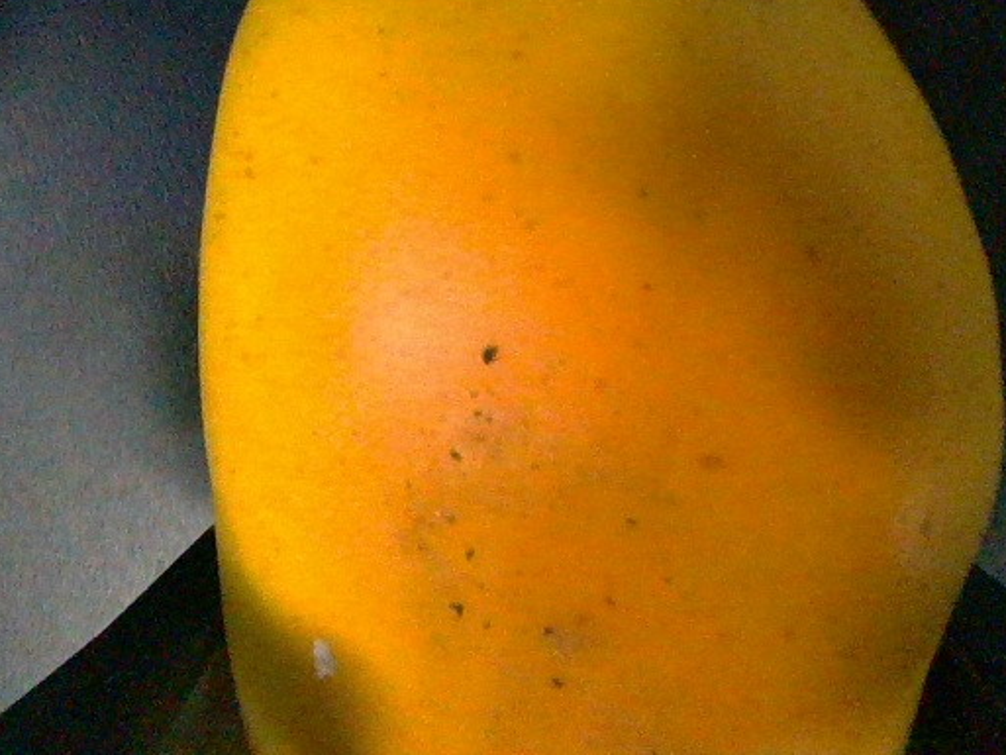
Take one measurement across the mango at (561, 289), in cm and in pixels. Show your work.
True size: about 6.5 cm
Opposite edges: (201, 289), (993, 289)
Size in pixels = 993 - 201 = 792 px
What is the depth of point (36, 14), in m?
0.089
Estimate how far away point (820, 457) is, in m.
0.056
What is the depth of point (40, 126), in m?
0.091
